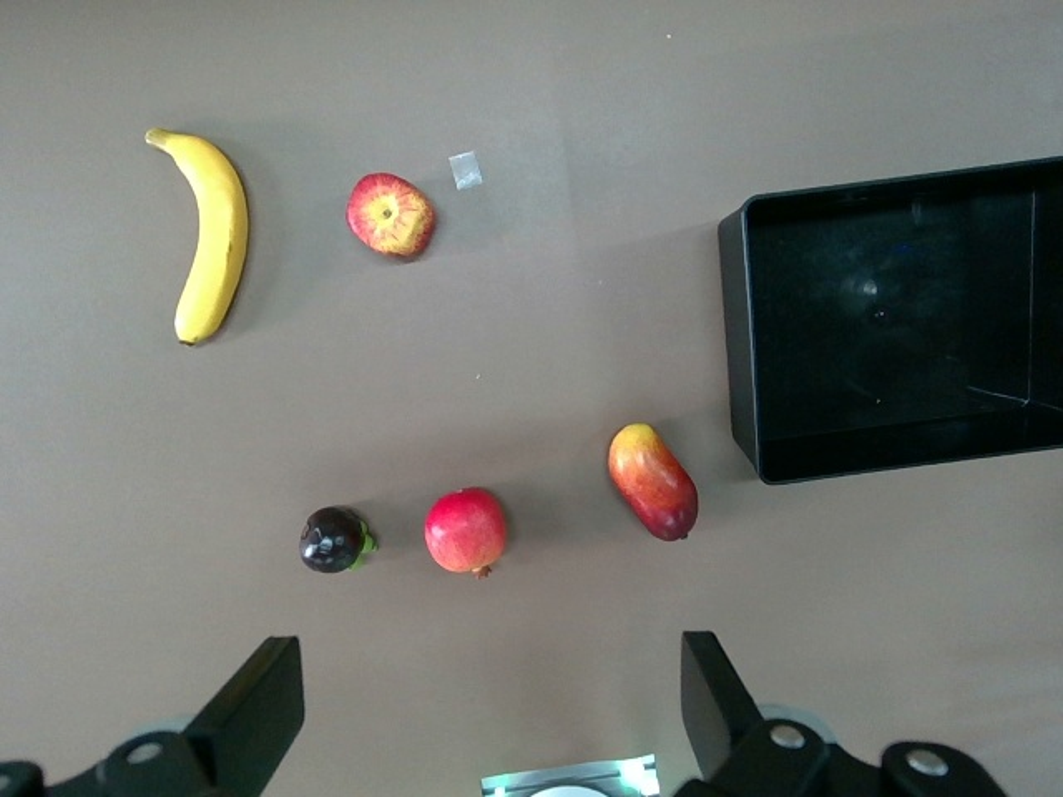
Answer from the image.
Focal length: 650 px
The physical width of the apple comes out to 0.075 meters.
The 3D distance between the apple at x=394, y=216 and the small pale scrap at x=465, y=168 comes to 0.095 meters.
